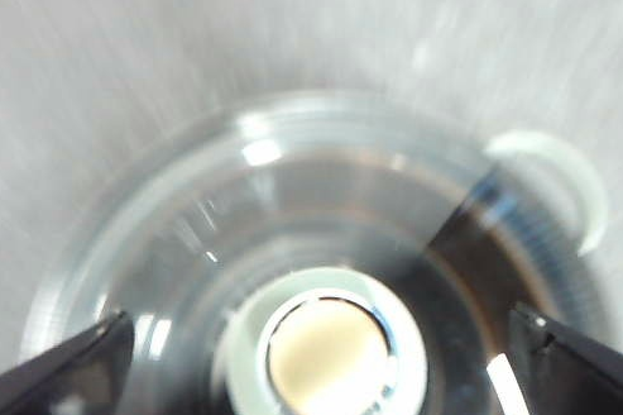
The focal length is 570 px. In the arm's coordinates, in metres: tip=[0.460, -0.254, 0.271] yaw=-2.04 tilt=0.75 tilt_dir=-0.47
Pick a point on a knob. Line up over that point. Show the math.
Knob: at (327, 363)
Spot straight below the gripper: (325, 361)
Error right in the picture ≈ 0.001 m
Error up in the picture ≈ 0.000 m
Picture right, in the arm's axes = (cos(yaw), sin(yaw)) = (cos(-2.04), sin(-2.04)) = (-0.452, -0.892)
Picture up, in the arm's axes = (-sin(yaw), cos(yaw)) = (0.892, -0.452)
Move = error right · picture right + error up · picture up = 0.001 · (-0.452, -0.892) + 0.000 · (0.892, -0.452) = (0.000, -0.001) m
Target = tip + move = (0.460, -0.254) + (0.000, -0.001) = (0.460, -0.255) m
Length of the move = √(0.000² + (-0.001)²) = 0.001 m
Lined up already (within 0.02 m)? 0.001 < 0.02, so yes
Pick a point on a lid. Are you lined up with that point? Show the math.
Lid: at (164, 235)
Spot straight below the gripper: (325, 361)
Error right in the picture ≈ -0.074 m
Error up in the picture ≈ 0.066 m
Picture right, in the arm's axes = (cos(yaw), sin(yaw)) = (cos(-2.04), sin(-2.04)) = (-0.452, -0.892)
Picture up, in the arm's axes = (-sin(yaw), cos(yaw)) = (0.892, -0.452)
Move = error right · picture right + error up · picture up = -0.074 · (-0.452, -0.892) + 0.066 · (0.892, -0.452) = (0.092, 0.036) m
Target = tip + move = (0.460, -0.254) + (0.092, 0.036) = (0.552, -0.218) m
Length of the move = √(0.092² + 0.036²) = 0.099 m
Lined up (within 0.02 m)? 0.099 ≥ 0.02, so no
